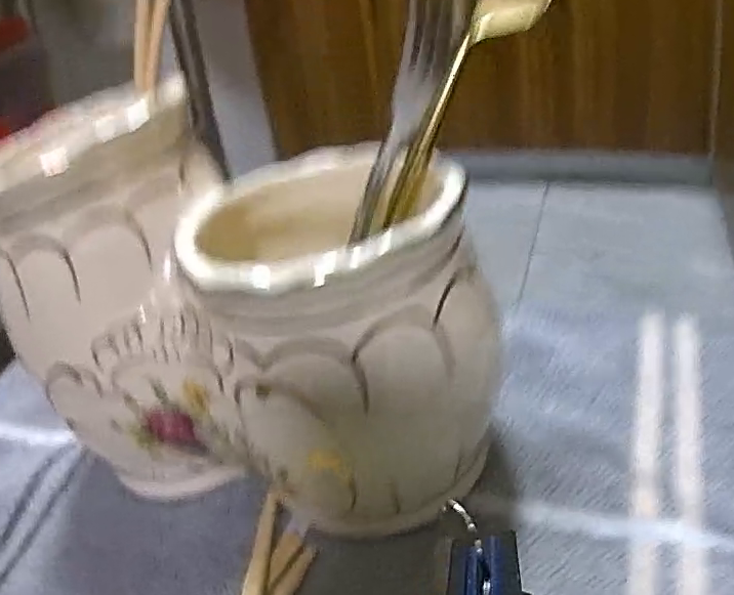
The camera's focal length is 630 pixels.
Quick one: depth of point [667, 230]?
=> about 132.7cm
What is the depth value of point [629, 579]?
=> about 15.5cm
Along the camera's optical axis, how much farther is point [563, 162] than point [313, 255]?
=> about 136.7cm
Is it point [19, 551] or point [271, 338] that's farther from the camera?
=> point [19, 551]
